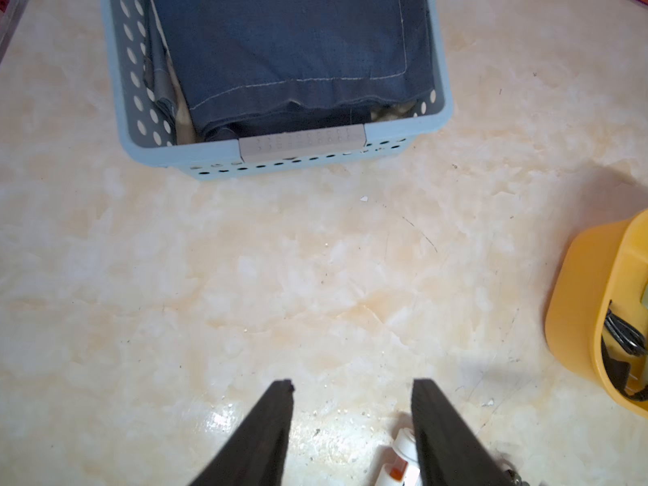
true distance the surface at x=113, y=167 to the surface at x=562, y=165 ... 0.434 m
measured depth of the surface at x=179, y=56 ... 0.199 m
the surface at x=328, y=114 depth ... 0.203 m
